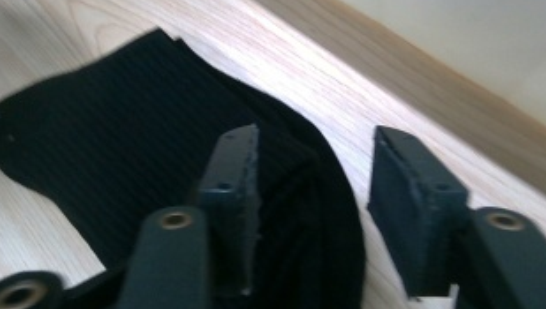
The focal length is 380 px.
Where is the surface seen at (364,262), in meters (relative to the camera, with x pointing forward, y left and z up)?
(0.135, -0.032, -0.037)

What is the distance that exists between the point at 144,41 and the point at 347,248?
0.117m

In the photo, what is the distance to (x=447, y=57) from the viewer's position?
0.144 metres

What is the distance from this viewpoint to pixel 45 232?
0.541ft

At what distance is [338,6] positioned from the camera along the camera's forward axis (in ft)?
0.562

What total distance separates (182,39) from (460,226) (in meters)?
0.152

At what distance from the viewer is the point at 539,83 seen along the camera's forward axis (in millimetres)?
119

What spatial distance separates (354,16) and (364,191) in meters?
0.079

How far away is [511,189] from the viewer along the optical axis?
0.137 metres

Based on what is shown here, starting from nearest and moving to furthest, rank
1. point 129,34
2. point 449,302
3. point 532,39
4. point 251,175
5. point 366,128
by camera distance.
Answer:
point 251,175 → point 532,39 → point 449,302 → point 366,128 → point 129,34

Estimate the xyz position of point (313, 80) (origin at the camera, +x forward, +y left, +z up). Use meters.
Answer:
(0.163, -0.018, 0.032)

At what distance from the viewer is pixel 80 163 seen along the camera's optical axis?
147 mm

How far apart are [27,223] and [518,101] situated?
20.3 cm

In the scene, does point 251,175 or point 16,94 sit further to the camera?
point 16,94

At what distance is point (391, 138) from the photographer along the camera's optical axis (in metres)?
0.090

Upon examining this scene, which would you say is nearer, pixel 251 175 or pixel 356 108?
pixel 251 175

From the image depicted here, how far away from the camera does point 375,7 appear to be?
15.1cm

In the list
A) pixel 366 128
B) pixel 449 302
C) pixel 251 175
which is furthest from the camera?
pixel 366 128

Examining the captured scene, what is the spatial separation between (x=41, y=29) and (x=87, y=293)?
0.612ft

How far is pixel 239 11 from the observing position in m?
0.181

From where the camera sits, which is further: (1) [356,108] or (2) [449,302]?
(1) [356,108]

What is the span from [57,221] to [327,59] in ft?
0.443

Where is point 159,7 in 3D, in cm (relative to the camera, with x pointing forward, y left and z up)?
(19.0, 5.7, 7.4)
